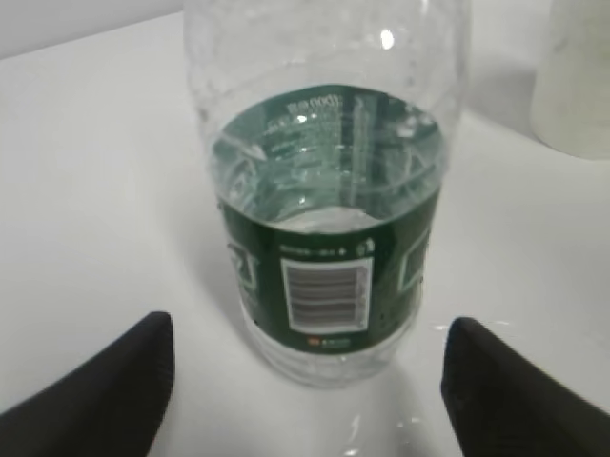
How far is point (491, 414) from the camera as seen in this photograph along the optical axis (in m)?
0.095

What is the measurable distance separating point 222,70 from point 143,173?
0.364 feet

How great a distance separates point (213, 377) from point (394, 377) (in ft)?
0.194

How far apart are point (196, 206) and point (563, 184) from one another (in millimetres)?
169

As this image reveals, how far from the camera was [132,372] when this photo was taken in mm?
93

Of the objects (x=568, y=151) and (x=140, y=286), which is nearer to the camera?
(x=140, y=286)

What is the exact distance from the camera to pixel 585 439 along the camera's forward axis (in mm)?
70

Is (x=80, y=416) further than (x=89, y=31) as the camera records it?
No

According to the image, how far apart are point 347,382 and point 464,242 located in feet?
0.260

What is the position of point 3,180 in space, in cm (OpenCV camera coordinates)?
(-15.7, -1.7, 24.6)

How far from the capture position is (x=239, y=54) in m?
0.334

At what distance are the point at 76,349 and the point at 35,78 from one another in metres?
0.244

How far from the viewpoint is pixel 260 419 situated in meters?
0.145

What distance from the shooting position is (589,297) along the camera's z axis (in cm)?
17.0

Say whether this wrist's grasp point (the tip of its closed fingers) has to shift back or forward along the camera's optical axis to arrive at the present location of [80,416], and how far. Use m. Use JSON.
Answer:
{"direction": "back", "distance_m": 0.047}

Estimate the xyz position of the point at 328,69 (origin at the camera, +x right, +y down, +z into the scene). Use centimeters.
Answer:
(1.5, -9.5, 31.0)

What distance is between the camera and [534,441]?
7.9 centimetres

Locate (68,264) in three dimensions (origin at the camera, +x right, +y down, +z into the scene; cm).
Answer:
(-10.0, 2.2, 19.9)

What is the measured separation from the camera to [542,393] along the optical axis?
0.276 ft

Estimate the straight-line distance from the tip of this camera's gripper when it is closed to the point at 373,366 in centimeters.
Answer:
3.7

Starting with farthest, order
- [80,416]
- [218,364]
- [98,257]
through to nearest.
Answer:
[98,257]
[218,364]
[80,416]

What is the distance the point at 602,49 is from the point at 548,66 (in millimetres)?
26

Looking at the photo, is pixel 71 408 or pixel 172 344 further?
pixel 172 344

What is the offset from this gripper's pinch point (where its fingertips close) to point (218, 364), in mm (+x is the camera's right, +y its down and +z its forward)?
(-32, 20, 40)

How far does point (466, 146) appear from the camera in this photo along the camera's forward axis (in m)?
0.241

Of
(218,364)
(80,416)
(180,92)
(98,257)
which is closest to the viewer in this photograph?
(80,416)

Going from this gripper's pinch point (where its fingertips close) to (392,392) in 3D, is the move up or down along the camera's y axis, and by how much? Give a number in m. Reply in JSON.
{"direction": "down", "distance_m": 0.025}
